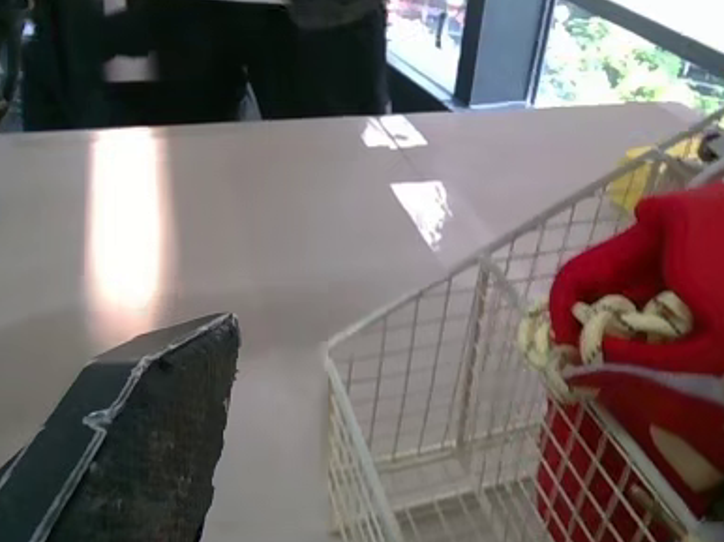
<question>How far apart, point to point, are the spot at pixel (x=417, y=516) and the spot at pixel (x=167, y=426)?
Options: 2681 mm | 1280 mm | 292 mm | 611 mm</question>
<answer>292 mm</answer>
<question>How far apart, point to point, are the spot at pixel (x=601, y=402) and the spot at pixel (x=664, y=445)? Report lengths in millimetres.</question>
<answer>22 mm.</answer>
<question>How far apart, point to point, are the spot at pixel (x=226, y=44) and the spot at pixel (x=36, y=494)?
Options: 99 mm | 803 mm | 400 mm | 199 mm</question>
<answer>803 mm</answer>
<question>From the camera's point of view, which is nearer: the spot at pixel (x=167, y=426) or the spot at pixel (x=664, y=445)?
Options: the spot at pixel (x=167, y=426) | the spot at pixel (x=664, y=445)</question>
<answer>the spot at pixel (x=167, y=426)</answer>
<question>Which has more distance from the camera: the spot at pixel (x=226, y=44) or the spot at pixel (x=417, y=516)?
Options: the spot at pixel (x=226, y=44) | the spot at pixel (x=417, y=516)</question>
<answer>the spot at pixel (x=226, y=44)</answer>
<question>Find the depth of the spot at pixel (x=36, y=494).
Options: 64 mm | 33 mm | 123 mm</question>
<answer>64 mm</answer>
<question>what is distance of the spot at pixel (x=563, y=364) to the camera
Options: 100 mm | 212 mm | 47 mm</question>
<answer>212 mm</answer>
